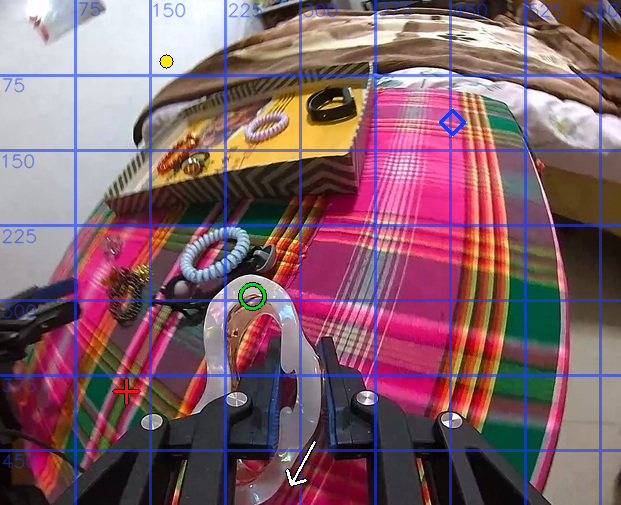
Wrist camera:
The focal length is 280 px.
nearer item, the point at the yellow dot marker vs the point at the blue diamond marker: The point at the blue diamond marker
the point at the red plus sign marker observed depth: 15 centimeters
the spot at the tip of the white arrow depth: 10 centimeters
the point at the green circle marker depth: 11 centimeters
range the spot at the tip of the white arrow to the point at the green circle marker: 9 centimeters
